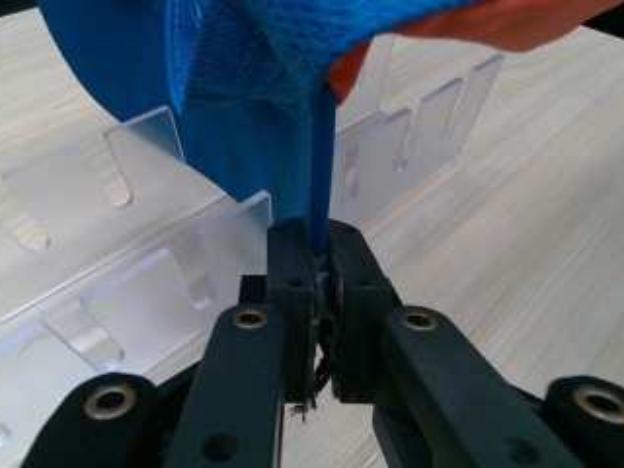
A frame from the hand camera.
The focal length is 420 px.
closer to camera (the bag seen at (301,38) vs the spot at (301,451)) = The bag seen at (301,38).
estimated depth of the thin blue strap seen at (320,147) = 9 centimetres.
the spot at (67,414) z distance from camera = 5 centimetres.
lens-to-spot at (135,234) distance = 20 centimetres.
